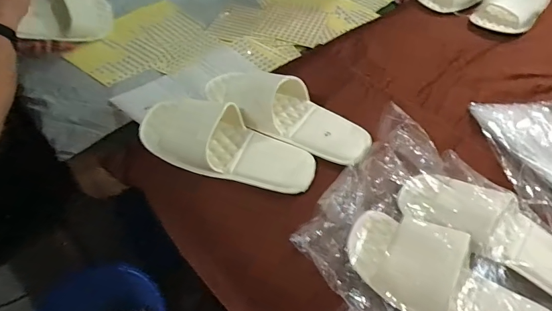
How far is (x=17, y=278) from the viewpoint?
764 mm

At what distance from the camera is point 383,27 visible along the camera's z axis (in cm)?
77.1

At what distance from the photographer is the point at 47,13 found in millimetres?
767

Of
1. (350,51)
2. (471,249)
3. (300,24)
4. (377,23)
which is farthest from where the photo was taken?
(300,24)

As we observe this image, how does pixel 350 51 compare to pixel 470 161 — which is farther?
pixel 350 51

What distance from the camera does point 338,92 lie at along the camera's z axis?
2.030 feet

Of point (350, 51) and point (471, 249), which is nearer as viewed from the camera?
point (471, 249)

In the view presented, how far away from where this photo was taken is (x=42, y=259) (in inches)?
29.66

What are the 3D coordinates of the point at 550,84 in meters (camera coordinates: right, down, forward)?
(0.483, -0.124, 0.670)

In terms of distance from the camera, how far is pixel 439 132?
57.3cm

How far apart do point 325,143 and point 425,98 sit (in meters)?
0.206

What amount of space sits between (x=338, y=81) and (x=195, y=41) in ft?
1.307

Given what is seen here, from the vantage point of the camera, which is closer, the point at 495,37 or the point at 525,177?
the point at 525,177

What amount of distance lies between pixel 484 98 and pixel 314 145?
32.4 cm

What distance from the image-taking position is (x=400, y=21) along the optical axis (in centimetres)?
79.1

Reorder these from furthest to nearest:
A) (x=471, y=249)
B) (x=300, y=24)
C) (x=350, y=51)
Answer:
(x=300, y=24) → (x=350, y=51) → (x=471, y=249)

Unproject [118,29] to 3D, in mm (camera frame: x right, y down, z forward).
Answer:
(-355, -284, 857)

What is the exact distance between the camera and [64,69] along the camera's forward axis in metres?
0.713

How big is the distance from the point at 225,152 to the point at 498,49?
559 millimetres

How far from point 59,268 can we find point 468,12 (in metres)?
1.004

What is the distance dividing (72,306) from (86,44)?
1.987 ft

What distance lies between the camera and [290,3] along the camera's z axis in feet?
3.262

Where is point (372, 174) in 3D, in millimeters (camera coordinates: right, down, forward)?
(124, 25, 493)
